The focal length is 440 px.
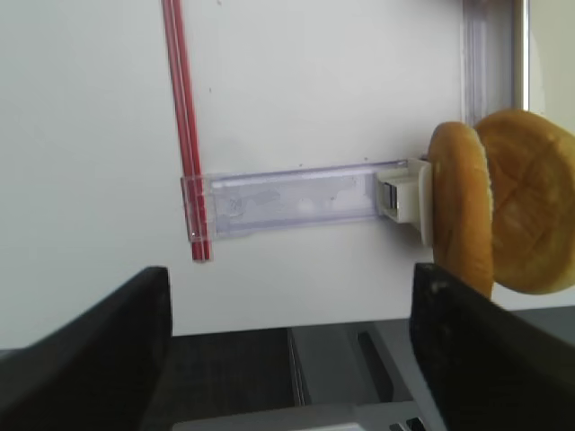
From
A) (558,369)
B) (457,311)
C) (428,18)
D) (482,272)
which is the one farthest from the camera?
(428,18)

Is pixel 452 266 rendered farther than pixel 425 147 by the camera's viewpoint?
No

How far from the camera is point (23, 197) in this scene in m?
0.260

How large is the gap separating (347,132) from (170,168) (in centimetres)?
10.6

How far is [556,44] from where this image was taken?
0.820ft

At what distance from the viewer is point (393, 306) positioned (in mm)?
279

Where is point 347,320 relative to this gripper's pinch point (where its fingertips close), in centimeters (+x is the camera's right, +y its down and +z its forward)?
(3.6, 5.1, 15.7)

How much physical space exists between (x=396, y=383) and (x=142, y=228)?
404mm

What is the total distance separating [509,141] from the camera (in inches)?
8.24

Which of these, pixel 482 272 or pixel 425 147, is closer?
pixel 482 272

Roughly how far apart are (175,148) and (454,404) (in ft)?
0.669

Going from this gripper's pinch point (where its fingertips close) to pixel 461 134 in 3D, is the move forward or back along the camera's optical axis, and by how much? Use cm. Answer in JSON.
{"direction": "forward", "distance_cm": 6.7}

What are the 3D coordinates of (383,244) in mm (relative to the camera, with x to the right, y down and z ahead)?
(58, 31, 270)

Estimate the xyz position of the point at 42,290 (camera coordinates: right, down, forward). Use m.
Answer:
(-0.150, 0.058, 0.271)

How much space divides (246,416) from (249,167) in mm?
157

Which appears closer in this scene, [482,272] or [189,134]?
[482,272]

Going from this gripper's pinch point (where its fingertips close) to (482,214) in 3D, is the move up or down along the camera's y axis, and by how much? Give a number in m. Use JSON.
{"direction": "up", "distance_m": 0.020}

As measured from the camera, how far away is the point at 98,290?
0.890 feet

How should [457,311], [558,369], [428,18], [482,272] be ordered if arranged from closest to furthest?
[558,369] < [457,311] < [482,272] < [428,18]

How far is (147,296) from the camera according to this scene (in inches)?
4.03

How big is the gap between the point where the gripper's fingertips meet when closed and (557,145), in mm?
139

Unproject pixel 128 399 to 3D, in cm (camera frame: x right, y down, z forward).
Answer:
(-3.4, 4.3, 9.3)

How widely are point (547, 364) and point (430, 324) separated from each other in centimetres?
3.7

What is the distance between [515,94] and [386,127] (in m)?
0.074

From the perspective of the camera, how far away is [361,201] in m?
0.265

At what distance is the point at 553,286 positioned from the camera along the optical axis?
0.658ft

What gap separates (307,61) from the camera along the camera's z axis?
0.250m
